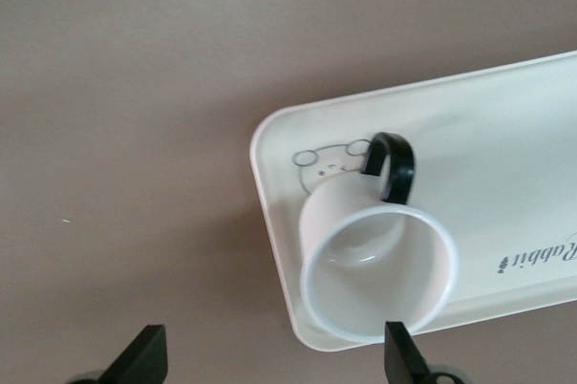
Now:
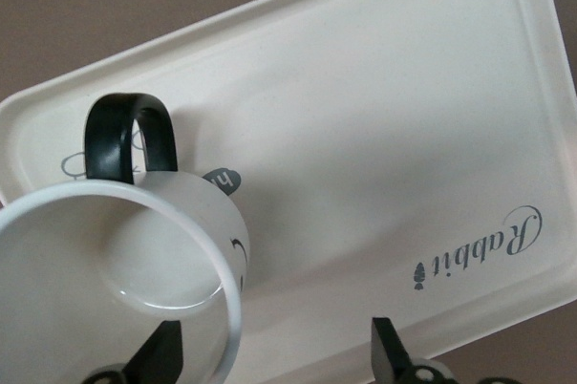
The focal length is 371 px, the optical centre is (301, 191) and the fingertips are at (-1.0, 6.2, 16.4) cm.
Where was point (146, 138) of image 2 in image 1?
[373, 155]
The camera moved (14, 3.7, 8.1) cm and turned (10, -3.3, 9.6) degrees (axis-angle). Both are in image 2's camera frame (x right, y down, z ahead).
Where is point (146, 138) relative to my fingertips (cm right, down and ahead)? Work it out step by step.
Match in image 1: (373, 155)
Lens distortion: small
Without the rotation = (373, 155) rotated by (-10, 3.3, -9.6) degrees = (393, 206)
Parallax in x = 393 - 146 = 247 px
Pixels from centre = 393 - 301 = 92 px
Depth = (focal length * move right - pixels from centre * move ahead) / parallax = (371 * 14 - 92 * 8.1) / 247 = (5194 - 745.2) / 247 = 4448.8 / 247 = 18.0 cm
Right of the camera = (x - centre x) * depth / focal length = (146 - 301) * 18.0 / 371 = -7.5 cm
Down from the camera = (y - centre y) * depth / focal length = (138 - 191) * 18.0 / 371 = -2.6 cm
Offset = (right, down, depth) - fingertips = (-7.5, -2.6, 18.0) - (-1.0, 6.2, 16.4) = (-6.5, -8.8, 1.6) cm
Would the fingertips close on that exact spot? no
